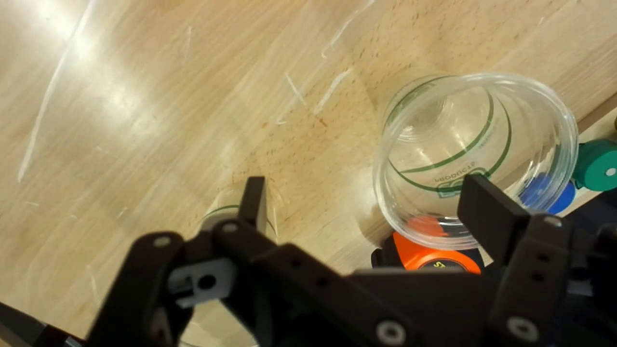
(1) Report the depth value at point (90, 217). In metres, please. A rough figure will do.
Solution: 0.32 meters.
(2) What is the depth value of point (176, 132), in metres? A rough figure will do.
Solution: 0.28 meters.
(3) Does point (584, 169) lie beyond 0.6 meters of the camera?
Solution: No.
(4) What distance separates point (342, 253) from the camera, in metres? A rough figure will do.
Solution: 0.33 meters.
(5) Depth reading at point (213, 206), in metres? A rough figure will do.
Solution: 0.31 meters.
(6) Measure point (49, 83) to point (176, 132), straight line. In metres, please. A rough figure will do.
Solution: 0.10 meters.
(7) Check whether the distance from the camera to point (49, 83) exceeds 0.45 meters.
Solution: No.
